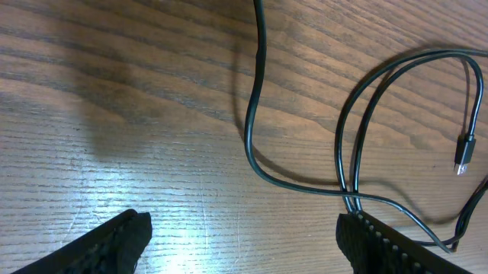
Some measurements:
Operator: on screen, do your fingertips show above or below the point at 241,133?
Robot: below
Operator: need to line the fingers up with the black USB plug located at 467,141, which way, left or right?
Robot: right
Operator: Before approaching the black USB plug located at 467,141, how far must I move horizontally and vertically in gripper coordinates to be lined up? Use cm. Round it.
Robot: right: 23 cm, down: 4 cm
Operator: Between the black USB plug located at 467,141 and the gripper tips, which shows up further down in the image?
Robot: the gripper tips
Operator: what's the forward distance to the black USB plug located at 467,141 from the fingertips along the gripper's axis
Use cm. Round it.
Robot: 16 cm
